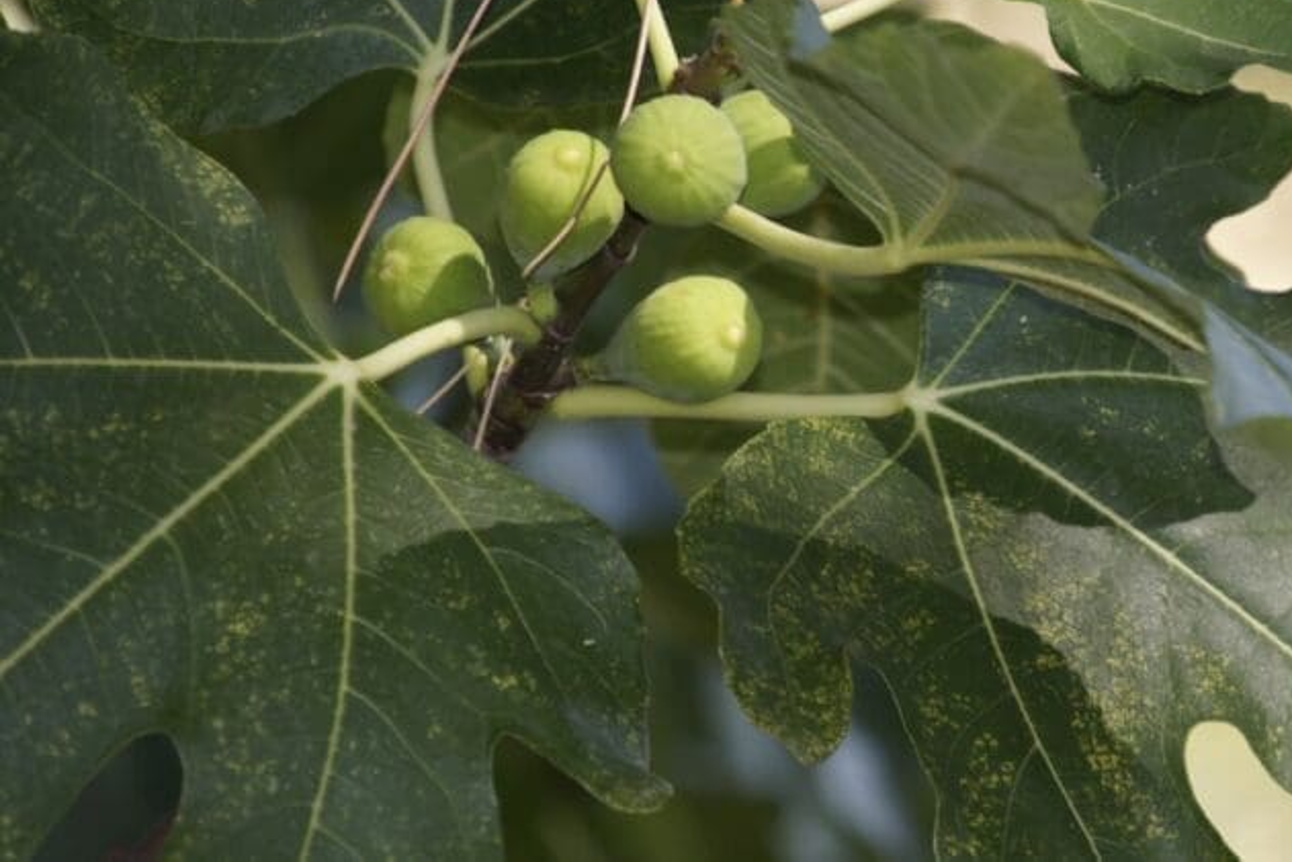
[request] What distance is the unripe fig located at (x=691, y=340) from the camera at in meters? Round it. Just the number.
[reply] 0.66
[request] Is the green fig fruit located at (x=557, y=197) small enough across to fit a 0.04 meters opening? Yes or no?
[reply] Yes
[request] Ignore everything else; how wide is the unripe fig located at (x=691, y=340) in meters? Round it. Just the number.
[reply] 0.03
